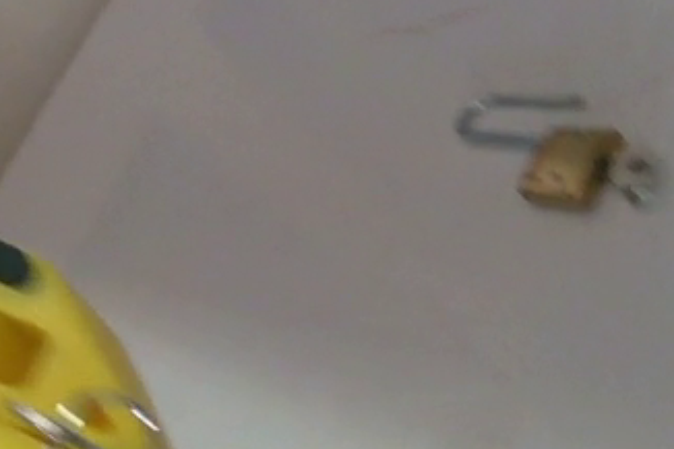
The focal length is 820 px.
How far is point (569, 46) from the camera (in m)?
0.331
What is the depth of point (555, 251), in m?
0.291
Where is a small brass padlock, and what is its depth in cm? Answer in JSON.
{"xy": [573, 160], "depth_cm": 28.7}
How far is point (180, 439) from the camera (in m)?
0.393
